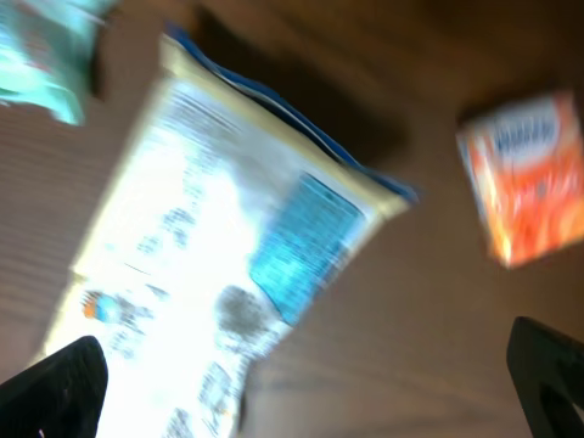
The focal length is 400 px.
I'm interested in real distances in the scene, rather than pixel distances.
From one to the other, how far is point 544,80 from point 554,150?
4.5 centimetres

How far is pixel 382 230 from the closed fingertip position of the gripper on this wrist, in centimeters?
13.9

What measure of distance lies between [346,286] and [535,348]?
0.148m

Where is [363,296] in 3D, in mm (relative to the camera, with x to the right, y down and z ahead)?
(42, 45, 231)

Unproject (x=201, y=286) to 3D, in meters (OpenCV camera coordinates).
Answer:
(-0.052, 0.039, 0.228)

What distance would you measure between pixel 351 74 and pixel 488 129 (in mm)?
73

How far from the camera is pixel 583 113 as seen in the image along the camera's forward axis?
0.683 ft

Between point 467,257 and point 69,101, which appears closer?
point 69,101

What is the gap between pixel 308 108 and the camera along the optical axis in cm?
20.5

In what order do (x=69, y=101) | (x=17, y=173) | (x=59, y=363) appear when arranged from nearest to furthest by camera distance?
(x=59, y=363)
(x=69, y=101)
(x=17, y=173)

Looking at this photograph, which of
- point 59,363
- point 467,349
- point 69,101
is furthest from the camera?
point 467,349

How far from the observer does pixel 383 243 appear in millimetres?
223

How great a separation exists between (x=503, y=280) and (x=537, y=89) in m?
0.108

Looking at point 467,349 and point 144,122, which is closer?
point 144,122

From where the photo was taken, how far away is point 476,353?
24.2 cm

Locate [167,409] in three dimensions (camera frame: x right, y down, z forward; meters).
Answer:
(-0.078, 0.119, 0.247)

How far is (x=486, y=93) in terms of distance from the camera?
20.5 centimetres

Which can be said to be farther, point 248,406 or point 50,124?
point 248,406

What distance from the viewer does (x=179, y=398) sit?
0.804 feet

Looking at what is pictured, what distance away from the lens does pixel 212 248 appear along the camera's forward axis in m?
0.222

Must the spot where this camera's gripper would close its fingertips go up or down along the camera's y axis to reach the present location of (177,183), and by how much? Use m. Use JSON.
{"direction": "up", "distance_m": 0.054}

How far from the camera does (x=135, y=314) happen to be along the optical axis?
23.1 centimetres

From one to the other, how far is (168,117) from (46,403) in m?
0.158

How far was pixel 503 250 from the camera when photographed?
0.656 ft

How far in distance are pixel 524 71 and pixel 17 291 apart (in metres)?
0.304

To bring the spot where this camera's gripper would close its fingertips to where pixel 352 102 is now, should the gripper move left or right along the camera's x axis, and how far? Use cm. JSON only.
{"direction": "right", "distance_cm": 3.1}

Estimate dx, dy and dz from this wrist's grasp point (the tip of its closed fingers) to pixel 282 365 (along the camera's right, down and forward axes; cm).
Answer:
(-0.6, 5.5, 14.6)
